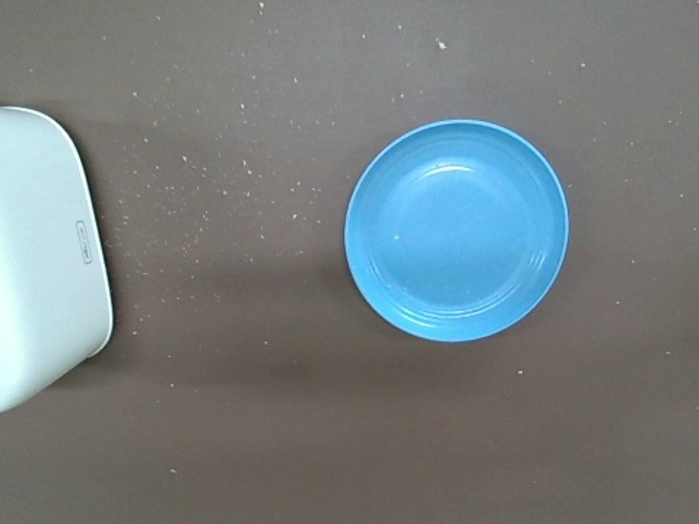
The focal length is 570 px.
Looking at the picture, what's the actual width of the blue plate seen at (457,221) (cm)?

19.6 centimetres

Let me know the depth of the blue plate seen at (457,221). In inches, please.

20.3 inches

